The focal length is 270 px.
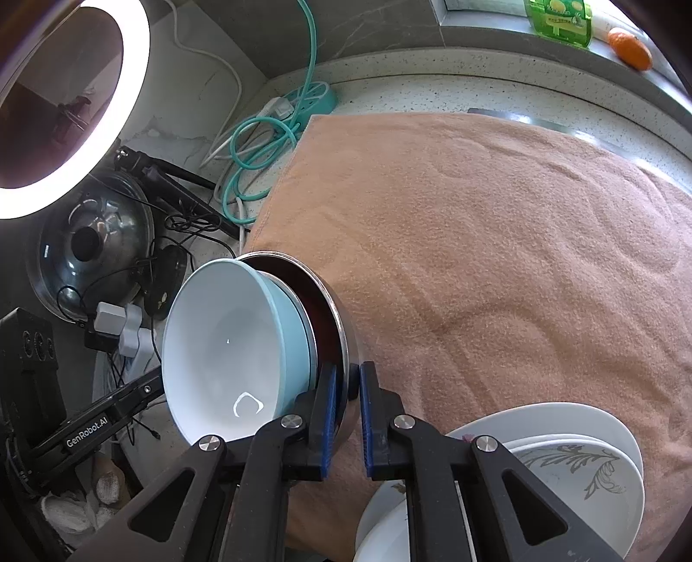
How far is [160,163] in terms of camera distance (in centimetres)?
24.7

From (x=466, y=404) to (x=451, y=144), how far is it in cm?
21.3

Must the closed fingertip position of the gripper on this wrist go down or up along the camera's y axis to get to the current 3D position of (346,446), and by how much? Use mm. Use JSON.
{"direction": "down", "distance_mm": 66}

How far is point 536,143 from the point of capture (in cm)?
16.3

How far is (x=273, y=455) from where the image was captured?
61 millimetres

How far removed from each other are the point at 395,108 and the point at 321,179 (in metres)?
0.170

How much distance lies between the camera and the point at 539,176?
15.6cm

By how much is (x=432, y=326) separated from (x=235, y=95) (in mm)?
512

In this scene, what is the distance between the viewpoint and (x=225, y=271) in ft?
0.435

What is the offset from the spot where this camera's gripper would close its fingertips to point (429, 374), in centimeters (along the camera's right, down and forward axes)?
(5.2, 1.1, 3.3)

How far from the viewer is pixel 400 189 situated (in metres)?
0.203

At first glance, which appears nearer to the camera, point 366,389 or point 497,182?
point 366,389

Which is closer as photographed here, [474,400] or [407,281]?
[474,400]

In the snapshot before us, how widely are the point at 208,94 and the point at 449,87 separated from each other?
1.272 ft

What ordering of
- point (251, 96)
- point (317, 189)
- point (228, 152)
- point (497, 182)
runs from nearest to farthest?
1. point (497, 182)
2. point (317, 189)
3. point (228, 152)
4. point (251, 96)

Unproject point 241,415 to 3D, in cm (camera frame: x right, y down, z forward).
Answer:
(-6.0, 6.5, 13.3)

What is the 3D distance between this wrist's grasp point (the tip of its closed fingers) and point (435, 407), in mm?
68

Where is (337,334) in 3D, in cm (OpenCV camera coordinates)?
(-0.5, 1.6, 12.3)

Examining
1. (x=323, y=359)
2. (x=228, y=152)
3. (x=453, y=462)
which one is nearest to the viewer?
(x=453, y=462)

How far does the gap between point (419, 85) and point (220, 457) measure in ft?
1.446

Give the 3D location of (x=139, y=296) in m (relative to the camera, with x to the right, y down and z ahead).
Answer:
(-0.406, -0.009, 0.405)

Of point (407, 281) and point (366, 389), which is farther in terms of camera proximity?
point (407, 281)

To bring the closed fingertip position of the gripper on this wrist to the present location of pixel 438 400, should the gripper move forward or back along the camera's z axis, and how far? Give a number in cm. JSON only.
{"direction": "forward", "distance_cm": 2.6}

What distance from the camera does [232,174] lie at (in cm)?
38.8

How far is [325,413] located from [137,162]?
341 millimetres

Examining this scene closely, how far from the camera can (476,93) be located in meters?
0.241

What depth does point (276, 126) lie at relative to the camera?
0.346 meters
